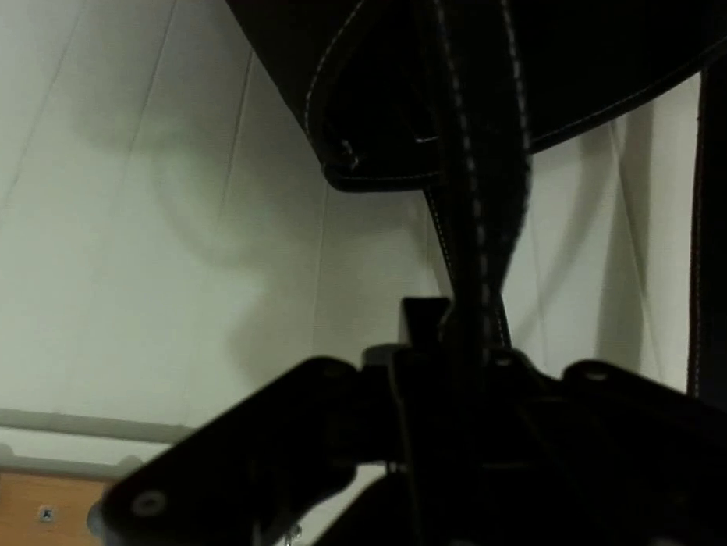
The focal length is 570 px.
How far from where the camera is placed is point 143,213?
427mm

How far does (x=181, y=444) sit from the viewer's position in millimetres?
96

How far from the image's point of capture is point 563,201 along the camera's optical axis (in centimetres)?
48.8

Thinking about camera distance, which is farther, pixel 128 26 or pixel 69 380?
pixel 128 26

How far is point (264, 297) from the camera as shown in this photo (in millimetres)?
415

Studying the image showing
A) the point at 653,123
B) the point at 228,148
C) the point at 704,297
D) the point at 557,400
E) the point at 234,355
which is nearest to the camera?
the point at 557,400

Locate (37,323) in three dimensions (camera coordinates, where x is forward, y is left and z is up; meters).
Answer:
(0.383, 0.227, -0.035)

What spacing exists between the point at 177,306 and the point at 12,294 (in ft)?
0.382

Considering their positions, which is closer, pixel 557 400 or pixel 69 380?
pixel 557 400

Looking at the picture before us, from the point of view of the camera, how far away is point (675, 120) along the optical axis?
1.773ft

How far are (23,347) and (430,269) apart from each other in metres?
0.296

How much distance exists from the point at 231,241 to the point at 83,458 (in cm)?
17.9

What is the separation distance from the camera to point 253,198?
1.462 ft

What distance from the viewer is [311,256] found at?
1.423 feet

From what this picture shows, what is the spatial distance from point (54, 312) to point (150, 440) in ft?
0.387

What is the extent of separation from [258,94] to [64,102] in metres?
0.160

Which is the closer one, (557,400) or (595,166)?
(557,400)

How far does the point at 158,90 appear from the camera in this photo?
18.69 inches

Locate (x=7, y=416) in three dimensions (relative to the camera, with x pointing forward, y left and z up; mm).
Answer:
(357, 233, -94)

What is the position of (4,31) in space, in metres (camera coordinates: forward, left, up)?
(0.478, 0.314, 0.211)

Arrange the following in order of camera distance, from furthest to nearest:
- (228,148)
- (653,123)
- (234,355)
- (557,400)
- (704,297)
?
(653,123) > (228,148) > (234,355) > (704,297) > (557,400)

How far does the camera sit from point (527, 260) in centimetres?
46.2
